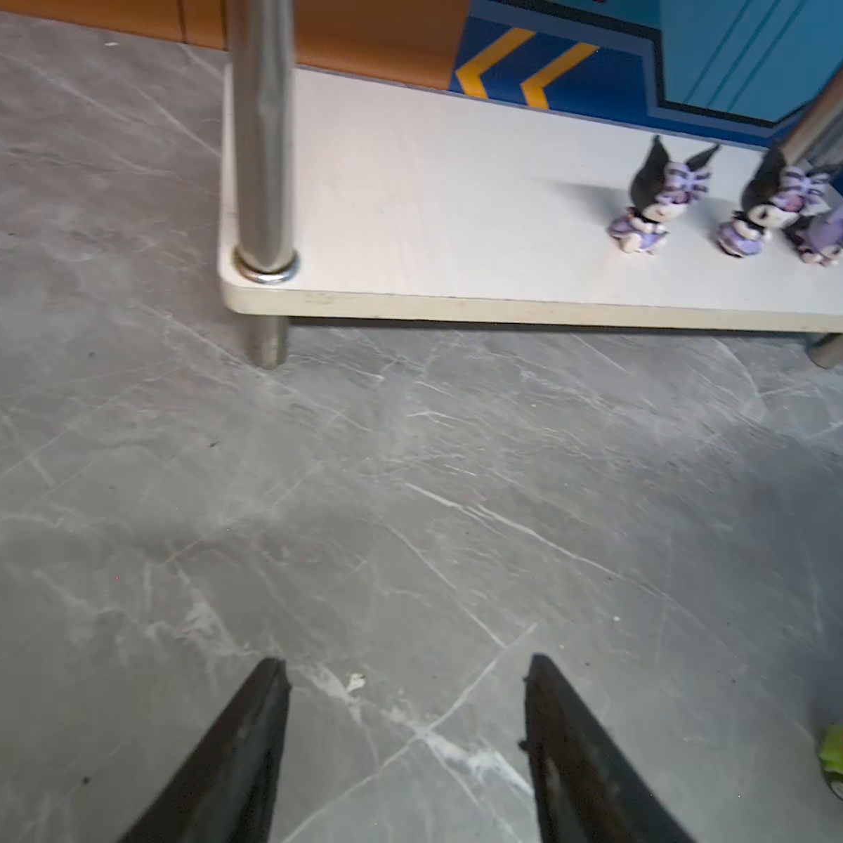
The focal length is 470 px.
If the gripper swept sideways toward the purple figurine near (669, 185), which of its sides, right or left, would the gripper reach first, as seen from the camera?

left

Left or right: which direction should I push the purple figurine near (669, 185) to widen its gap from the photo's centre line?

right

